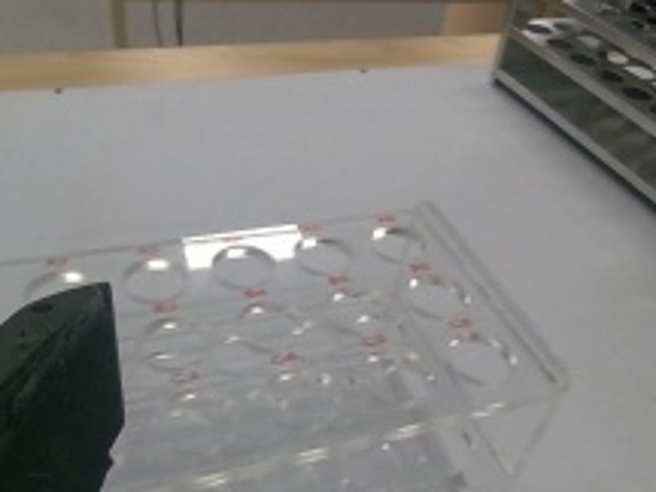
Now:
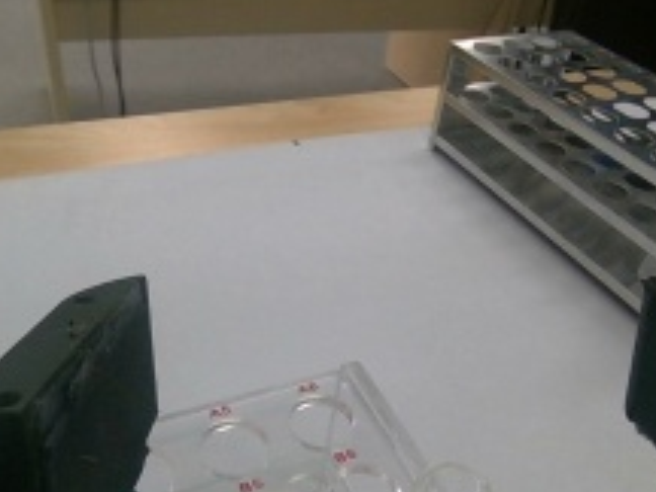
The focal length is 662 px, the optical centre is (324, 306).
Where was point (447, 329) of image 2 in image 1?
[502, 231]
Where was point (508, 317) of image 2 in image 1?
[560, 226]
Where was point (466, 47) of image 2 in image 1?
out of view
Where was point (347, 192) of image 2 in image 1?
[411, 115]
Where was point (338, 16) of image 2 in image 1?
out of view
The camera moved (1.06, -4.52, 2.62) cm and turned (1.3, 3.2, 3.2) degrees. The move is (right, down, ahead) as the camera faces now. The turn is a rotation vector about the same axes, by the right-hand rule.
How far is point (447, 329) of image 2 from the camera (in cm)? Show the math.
Match in image 1: (502, 231)
Lens distortion: small
With the camera's turn undone = (502, 231) rotated by (-1.3, -3.2, -3.2) degrees = (459, 238)
Disparity in y = 238 - 329 = -91 px
Pixels from centre = 238 - 306 = -68 px
Depth = (focal length · move down - pixels from centre · move ahead) / disparity = (662 · (-4.52) - (-68) · 2.62) / (-91) = (-2992.24 - (-178.16)) / (-91) = -2814.08 / (-91) = 30.9 cm
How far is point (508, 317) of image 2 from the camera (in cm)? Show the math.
Match in image 1: (560, 226)
Lens distortion: small
With the camera's turn undone = (560, 226) rotated by (-1.3, -3.2, -3.2) degrees = (514, 231)
Disparity in y = 231 - 317 = -86 px
Pixels from centre = 231 - 306 = -75 px
Depth = (focal length · move down - pixels from centre · move ahead) / disparity = (662 · (-4.52) - (-75) · 2.62) / (-86) = (-2992.24 - (-196.5)) / (-86) = -2795.74 / (-86) = 32.5 cm
